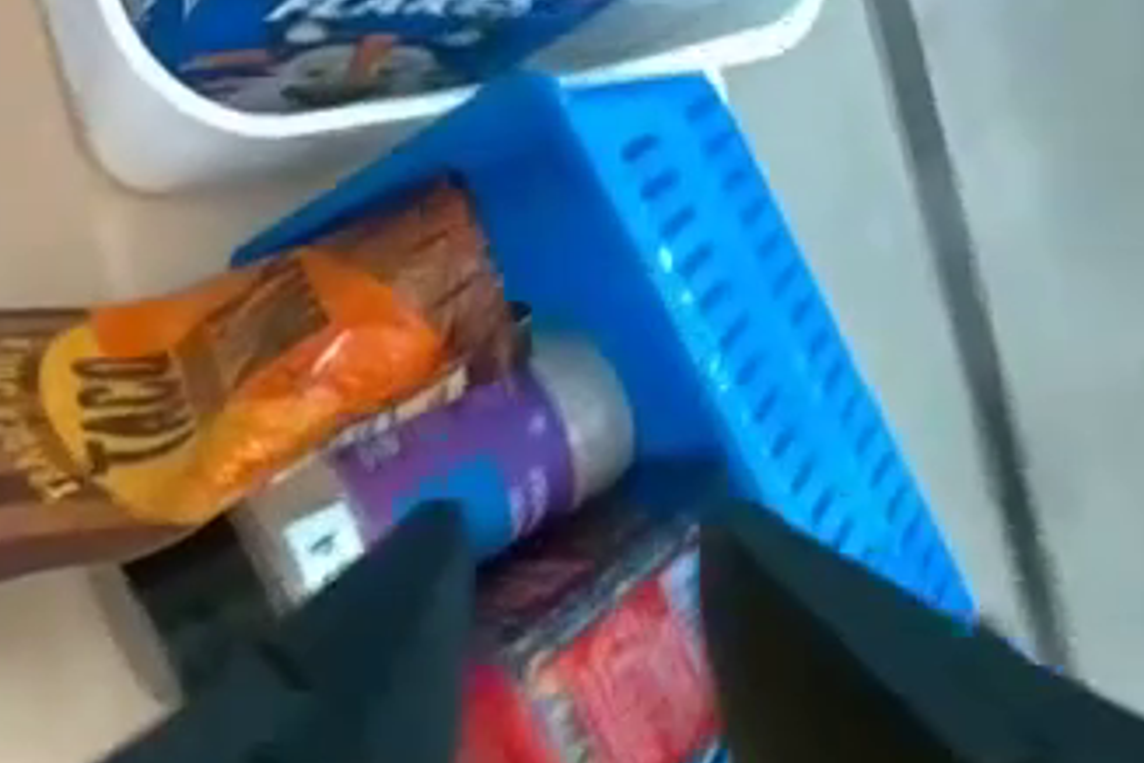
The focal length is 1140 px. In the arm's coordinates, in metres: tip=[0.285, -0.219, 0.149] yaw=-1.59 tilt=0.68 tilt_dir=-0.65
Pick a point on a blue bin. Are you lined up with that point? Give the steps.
Blue bin: at (732, 306)
Where the gripper would land if lowered straight down: (234, 555)
Gap right in the picture ≈ 0.063 m
Gap up in the picture ≈ 0.043 m
Picture right, in the arm's axes = (cos(yaw), sin(yaw)) = (cos(-1.59), sin(-1.59)) = (-0.019, -1.000)
Picture up, in the arm's axes = (-sin(yaw), cos(yaw)) = (1.000, -0.019)
Move = gap right × picture right + gap up × picture up = 0.063 × (-0.019, -1.000) + 0.043 × (1.000, -0.019) = (0.042, -0.064) m
New position = tip + move = (0.285, -0.219) + (0.042, -0.064) = (0.327, -0.283) m
Distance to move = √(0.042² + (-0.064)²) = 0.077 m
Lined up (within 0.02 m)? 0.077 ≥ 0.02, so no
